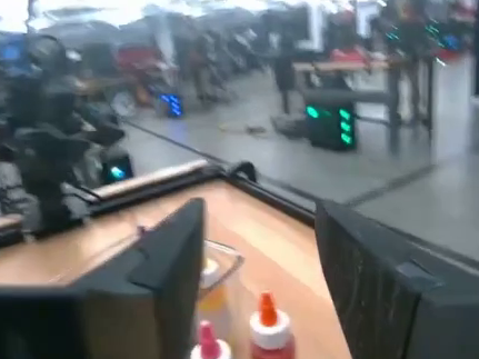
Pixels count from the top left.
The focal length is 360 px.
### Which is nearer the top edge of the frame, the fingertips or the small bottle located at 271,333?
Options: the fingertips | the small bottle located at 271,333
the fingertips

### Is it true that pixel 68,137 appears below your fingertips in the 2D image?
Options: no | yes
no

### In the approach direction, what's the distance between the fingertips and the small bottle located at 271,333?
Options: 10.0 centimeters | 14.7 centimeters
10.0 centimeters

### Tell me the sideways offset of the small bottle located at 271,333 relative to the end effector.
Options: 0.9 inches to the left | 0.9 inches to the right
0.9 inches to the right

